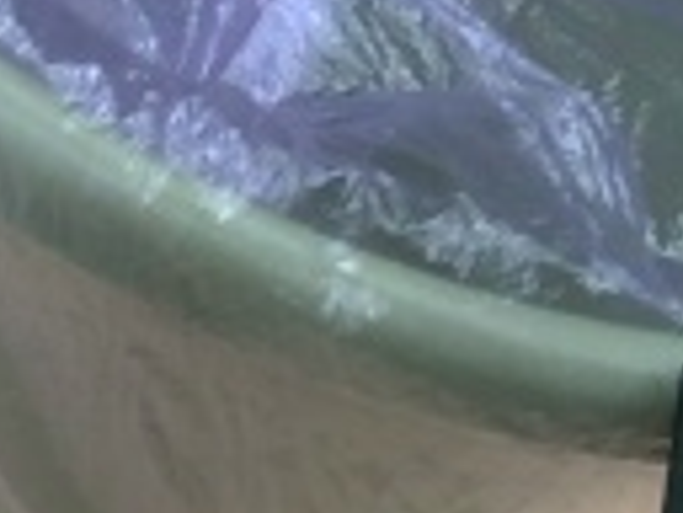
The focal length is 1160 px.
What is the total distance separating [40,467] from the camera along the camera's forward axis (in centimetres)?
12.0

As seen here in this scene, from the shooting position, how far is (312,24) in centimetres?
15.3

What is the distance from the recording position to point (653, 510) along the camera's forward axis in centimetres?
12.2

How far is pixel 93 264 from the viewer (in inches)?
3.95

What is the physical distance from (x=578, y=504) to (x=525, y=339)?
22 millimetres

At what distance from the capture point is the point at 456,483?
11.4cm

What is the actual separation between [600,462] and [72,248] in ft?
0.16

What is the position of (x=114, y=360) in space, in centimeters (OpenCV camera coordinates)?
(-2.2, 1.0, 10.8)

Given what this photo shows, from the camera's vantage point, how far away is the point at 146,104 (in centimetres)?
10.4

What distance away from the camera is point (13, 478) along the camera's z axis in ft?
0.40

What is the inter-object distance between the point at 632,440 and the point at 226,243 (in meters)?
0.04

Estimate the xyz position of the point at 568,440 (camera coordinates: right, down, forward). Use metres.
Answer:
(0.017, 0.015, 0.094)

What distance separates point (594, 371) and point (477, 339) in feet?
0.04

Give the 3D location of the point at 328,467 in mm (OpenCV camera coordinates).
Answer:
(-2, 20, 112)

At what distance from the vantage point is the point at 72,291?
0.10 meters

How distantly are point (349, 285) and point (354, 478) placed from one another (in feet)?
0.07

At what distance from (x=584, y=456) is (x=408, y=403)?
0.02 m

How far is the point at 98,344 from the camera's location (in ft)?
0.35
